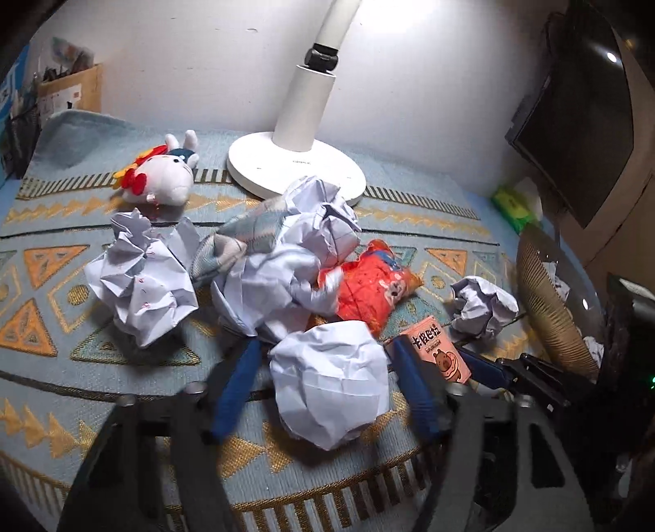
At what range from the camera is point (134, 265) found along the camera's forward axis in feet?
0.30

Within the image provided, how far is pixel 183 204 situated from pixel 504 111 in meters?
0.57

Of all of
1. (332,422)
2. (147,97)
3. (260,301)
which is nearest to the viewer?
(332,422)

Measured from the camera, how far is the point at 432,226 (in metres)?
0.30

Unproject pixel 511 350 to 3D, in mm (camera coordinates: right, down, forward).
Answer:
(199, 82, 206)

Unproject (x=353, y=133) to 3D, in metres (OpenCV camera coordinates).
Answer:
(0.043, -0.211, 0.337)

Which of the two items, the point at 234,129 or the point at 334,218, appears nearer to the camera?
the point at 334,218

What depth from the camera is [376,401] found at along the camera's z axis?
0.09m

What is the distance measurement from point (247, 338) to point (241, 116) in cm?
29.8

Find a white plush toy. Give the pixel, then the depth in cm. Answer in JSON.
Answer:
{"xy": [164, 176], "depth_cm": 15.0}

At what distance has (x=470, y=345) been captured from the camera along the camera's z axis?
0.19 meters

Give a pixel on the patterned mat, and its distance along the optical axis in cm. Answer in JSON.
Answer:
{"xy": [123, 368], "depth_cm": 9.6}

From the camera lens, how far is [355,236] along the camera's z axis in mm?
163

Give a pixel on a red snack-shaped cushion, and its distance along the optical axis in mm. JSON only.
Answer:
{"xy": [369, 287], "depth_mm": 159}

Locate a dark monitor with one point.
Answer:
(586, 123)

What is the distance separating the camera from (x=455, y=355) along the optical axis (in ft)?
0.50

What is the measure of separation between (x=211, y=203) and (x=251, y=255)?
0.372 feet

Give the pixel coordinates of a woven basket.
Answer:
[549,311]

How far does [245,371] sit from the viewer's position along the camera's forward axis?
9.7 cm

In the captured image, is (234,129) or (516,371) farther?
(234,129)

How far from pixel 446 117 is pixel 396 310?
37.0 cm

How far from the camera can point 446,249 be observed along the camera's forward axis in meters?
0.28
